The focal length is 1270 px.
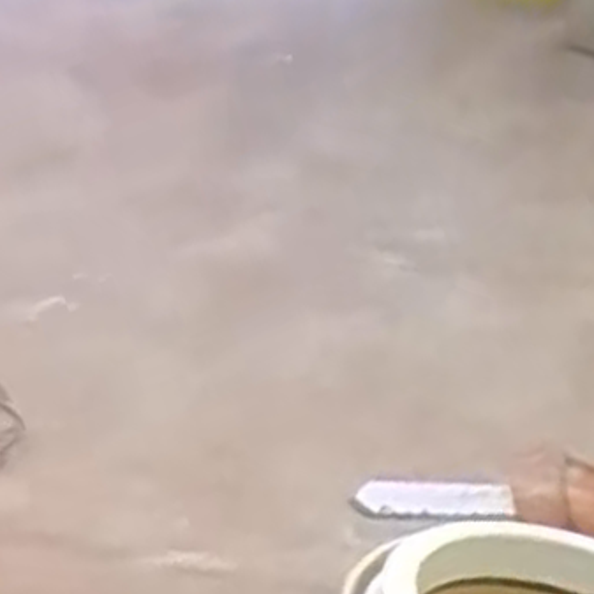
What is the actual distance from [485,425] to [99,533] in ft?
0.736

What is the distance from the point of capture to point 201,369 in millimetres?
757

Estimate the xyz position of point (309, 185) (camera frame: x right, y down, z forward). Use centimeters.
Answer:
(0.9, -7.9, 91.7)

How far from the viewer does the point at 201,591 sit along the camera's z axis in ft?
1.978

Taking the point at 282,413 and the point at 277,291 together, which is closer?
the point at 282,413

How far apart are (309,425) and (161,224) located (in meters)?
0.210

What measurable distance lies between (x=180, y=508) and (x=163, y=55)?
1.815ft

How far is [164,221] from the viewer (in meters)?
0.838

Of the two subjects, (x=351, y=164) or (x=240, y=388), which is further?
(x=351, y=164)

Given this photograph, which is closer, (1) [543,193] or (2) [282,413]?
(2) [282,413]

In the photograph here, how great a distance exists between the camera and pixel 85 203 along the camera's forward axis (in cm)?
83.5

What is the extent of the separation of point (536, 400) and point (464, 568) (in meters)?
0.191

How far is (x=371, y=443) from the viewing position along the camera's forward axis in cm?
68.4

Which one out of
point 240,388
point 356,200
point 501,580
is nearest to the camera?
point 501,580

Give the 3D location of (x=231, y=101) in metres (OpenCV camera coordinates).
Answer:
(-0.050, -0.152, 1.009)

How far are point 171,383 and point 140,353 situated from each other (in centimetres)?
3.1

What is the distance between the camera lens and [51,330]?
2.512 ft

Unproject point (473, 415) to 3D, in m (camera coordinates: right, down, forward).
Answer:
(0.100, 0.067, 0.712)

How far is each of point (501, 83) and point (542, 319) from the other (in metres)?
0.313

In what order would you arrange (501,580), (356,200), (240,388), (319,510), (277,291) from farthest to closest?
(356,200), (277,291), (240,388), (319,510), (501,580)

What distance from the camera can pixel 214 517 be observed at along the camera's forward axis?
631 mm

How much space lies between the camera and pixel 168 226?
841 mm

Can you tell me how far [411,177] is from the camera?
0.928 m
